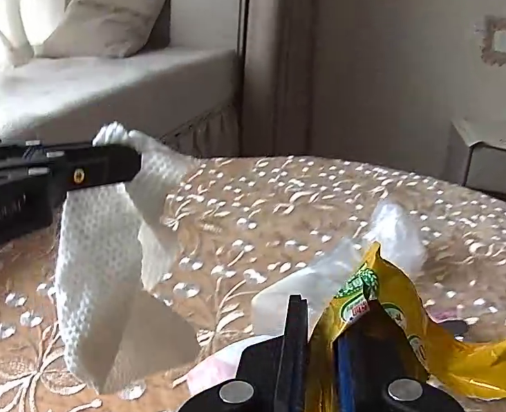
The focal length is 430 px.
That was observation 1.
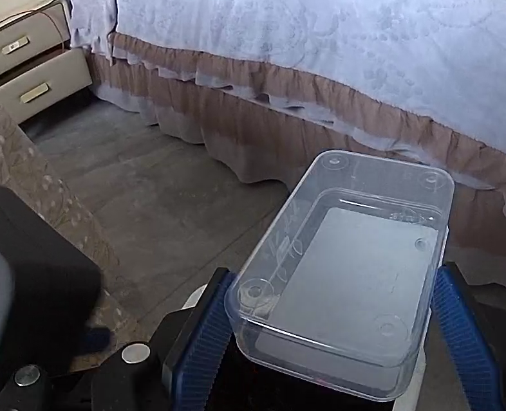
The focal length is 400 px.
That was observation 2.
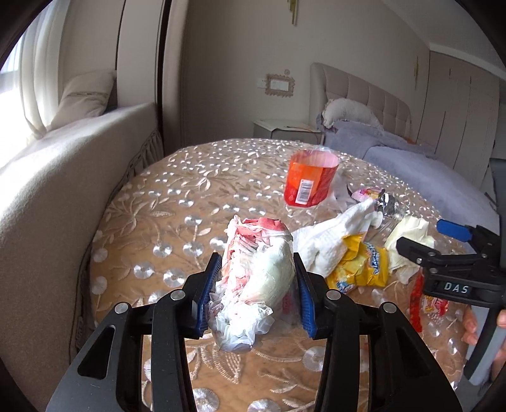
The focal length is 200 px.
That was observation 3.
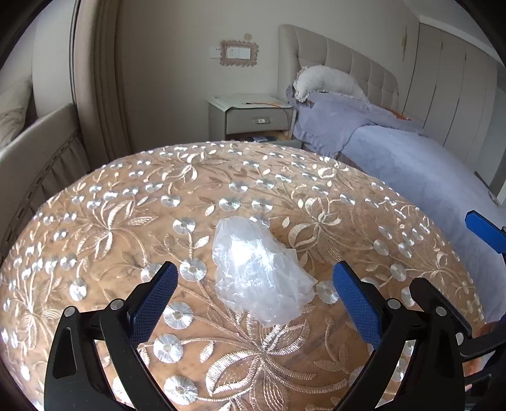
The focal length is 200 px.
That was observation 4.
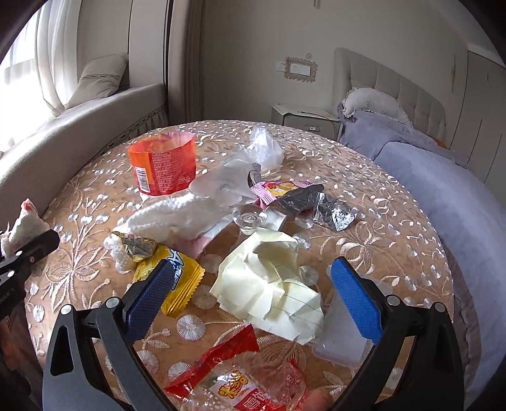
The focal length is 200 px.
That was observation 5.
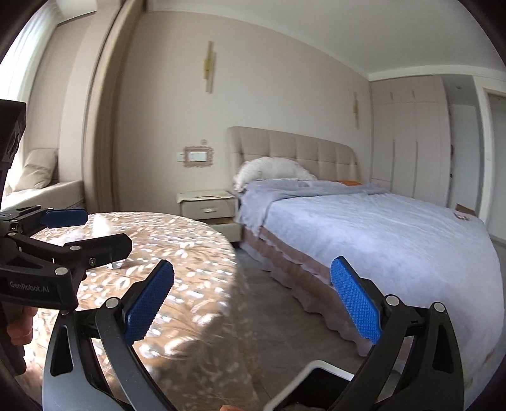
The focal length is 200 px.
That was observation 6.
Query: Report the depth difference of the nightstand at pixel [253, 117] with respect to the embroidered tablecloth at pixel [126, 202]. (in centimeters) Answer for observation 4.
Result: Looks like 81 centimetres.
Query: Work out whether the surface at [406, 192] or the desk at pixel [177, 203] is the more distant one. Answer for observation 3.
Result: The surface at [406, 192] sits farther back.
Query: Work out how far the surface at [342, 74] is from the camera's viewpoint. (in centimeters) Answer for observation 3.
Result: I'd estimate 138 centimetres.
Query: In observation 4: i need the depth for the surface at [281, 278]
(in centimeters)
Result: 10 centimetres from the camera.
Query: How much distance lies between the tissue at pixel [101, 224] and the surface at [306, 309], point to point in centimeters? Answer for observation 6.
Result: It comes to 94 centimetres.
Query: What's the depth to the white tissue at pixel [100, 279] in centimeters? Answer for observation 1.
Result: Estimated at 18 centimetres.
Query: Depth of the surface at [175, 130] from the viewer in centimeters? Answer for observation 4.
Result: Its depth is about 118 centimetres.
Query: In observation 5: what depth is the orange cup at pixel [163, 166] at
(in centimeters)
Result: Roughly 18 centimetres from the viewpoint.
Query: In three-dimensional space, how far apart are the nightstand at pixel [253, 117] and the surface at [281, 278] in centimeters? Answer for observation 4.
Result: ~108 centimetres
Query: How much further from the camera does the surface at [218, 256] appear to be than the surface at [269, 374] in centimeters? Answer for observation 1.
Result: Depth difference is 37 centimetres.
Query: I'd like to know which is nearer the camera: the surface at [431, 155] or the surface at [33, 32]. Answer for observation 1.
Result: The surface at [33, 32].
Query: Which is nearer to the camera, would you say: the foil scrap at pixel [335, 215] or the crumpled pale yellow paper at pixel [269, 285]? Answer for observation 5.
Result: The crumpled pale yellow paper is closer.
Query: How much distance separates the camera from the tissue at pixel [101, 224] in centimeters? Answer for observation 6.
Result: Somewhere near 39 centimetres.
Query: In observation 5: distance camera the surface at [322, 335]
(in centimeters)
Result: Roughly 14 centimetres.
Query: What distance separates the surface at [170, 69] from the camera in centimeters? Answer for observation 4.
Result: 88 centimetres.
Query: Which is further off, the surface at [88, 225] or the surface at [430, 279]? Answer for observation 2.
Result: That would be the surface at [88, 225].
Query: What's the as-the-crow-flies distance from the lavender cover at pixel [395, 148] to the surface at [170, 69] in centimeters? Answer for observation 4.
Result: It comes to 132 centimetres.
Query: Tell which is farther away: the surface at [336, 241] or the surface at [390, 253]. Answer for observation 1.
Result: Looks like the surface at [336, 241].
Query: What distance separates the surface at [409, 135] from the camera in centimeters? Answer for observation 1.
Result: 161 centimetres, roughly.
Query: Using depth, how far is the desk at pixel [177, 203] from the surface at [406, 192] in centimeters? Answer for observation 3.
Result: Close to 56 centimetres.
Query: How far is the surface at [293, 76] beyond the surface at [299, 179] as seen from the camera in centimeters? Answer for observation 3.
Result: 117 centimetres behind.
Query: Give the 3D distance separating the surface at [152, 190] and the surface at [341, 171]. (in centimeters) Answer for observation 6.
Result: About 224 centimetres apart.
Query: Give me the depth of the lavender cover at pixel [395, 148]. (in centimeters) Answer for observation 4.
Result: It's roughly 66 centimetres from the lens.
